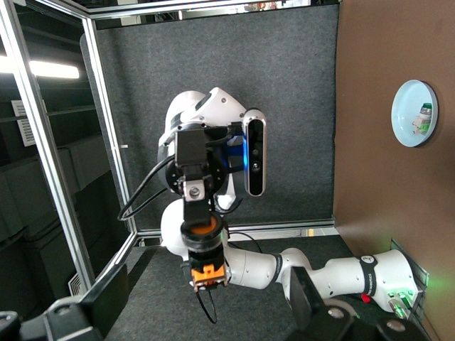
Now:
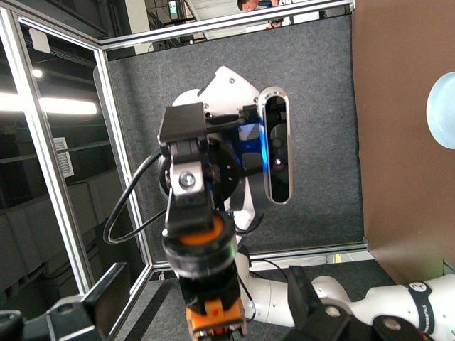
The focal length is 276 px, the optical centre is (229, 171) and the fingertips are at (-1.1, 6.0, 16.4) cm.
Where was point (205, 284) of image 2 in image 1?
[204, 256]
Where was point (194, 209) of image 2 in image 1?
[199, 212]
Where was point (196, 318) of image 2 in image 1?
[197, 275]
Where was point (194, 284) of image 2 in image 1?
[197, 255]
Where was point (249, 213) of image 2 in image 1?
[230, 197]
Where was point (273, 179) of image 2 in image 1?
[251, 178]
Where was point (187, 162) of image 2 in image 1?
[194, 180]
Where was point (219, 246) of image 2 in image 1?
[214, 235]
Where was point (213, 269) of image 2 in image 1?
[210, 248]
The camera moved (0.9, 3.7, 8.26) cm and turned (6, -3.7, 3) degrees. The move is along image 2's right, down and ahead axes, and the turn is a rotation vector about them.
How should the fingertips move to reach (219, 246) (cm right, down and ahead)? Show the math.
Match in image 1: (214, 235)
Lens distortion: small, but the parallax is too slight for a reliable depth
Depth ≈ 15.3 cm
Right of the camera = (x − centre x) × depth ÷ focal length = (219 − 229) × 15.3 ÷ 276 = -0.6 cm
Down from the camera = (y − centre y) × depth ÷ focal length = (246 − 171) × 15.3 ÷ 276 = 4.2 cm
Offset = (right, down, depth) − fingertips = (-0.6, 4.2, 15.3) − (-1.1, 6.0, 16.4) = (0.5, -1.8, -1.1) cm
Between the fingers? no
